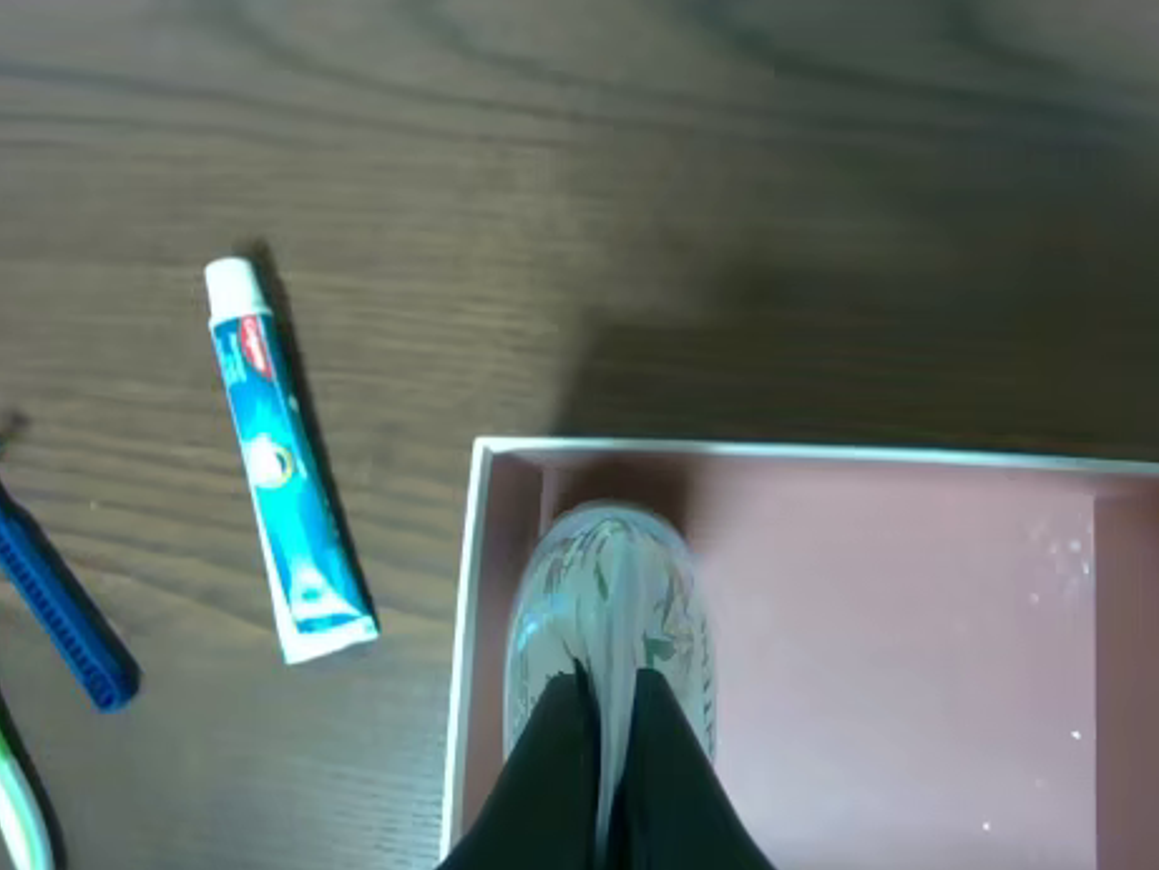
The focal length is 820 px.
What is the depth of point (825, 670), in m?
0.273
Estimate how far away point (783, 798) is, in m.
0.270
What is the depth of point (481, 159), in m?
0.308
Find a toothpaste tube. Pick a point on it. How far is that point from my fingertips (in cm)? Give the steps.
Where the fingertips would meet: pixel (604, 738), depth ≈ 9.5 cm
Toothpaste tube: pixel (320, 602), depth ≈ 28.3 cm
Forward = object depth - fingertip depth = 28.3 - 9.5 = 18.8 cm
Right of the fingertips ≈ -9.9 cm
Down from the fingertips ≈ 2.2 cm
Total distance = √(forward² + right² + down²) = √(18.8² + (-9.9)² + 2.2²) = 21.4 cm
